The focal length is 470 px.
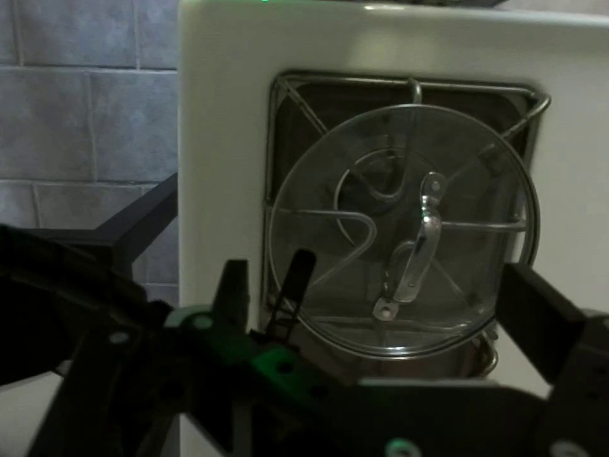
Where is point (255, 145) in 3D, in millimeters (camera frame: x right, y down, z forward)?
(-40, -69, 381)

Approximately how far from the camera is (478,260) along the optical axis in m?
0.42

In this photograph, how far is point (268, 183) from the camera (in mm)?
389

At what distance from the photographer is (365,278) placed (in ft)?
1.32

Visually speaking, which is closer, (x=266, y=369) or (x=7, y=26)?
(x=266, y=369)

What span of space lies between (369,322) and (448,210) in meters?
0.12

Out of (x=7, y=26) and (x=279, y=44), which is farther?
(x=7, y=26)

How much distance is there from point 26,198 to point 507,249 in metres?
1.33

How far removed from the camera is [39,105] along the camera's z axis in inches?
48.75

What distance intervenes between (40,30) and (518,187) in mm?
1263

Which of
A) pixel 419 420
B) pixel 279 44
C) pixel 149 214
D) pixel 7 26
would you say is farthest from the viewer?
pixel 7 26

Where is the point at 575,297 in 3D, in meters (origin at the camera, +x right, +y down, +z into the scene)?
(0.246, 0.063, 0.434)

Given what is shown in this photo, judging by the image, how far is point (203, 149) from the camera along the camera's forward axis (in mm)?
377

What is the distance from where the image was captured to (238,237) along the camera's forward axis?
1.319ft

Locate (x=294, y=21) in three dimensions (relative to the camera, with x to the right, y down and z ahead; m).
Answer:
(-0.008, -0.156, 0.353)

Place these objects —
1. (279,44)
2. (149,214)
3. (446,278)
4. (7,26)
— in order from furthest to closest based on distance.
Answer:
(7,26) > (149,214) > (446,278) > (279,44)

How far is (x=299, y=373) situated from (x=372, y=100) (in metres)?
0.32

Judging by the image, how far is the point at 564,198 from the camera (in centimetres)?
40.6

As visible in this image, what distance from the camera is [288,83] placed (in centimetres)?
36.7

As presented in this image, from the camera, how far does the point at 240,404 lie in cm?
9.5

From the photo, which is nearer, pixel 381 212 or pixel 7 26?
pixel 381 212

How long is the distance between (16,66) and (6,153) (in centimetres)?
24.4

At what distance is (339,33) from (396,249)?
173 mm
